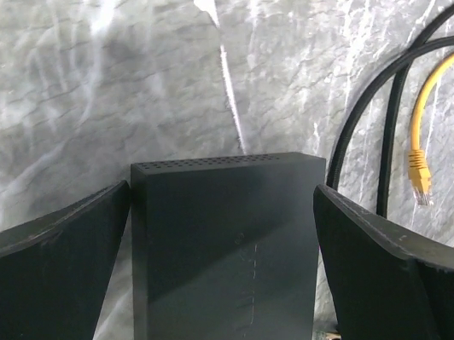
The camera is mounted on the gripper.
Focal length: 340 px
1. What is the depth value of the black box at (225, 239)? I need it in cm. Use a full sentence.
Measured from the camera, the black box at (225, 239) is 14.6 cm away.
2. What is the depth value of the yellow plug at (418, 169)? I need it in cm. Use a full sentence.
Measured from the camera, the yellow plug at (418, 169) is 25.8 cm away.
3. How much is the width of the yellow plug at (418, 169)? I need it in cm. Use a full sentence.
To grasp the yellow plug at (418, 169), the gripper must open about 1.6 cm.
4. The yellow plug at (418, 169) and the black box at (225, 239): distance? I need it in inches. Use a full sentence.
As the crow flies, the yellow plug at (418, 169) to the black box at (225, 239) is 7.3 in.
